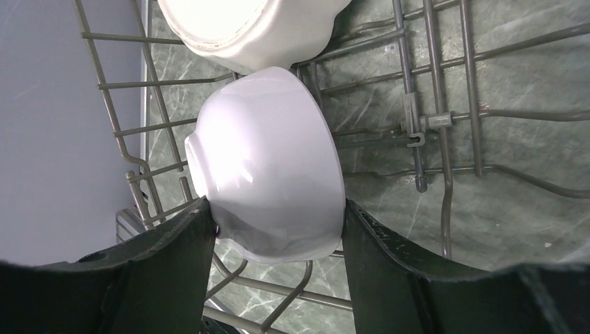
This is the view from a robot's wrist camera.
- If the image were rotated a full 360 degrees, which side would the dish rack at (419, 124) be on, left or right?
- Right
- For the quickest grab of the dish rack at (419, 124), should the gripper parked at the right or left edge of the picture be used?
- Right
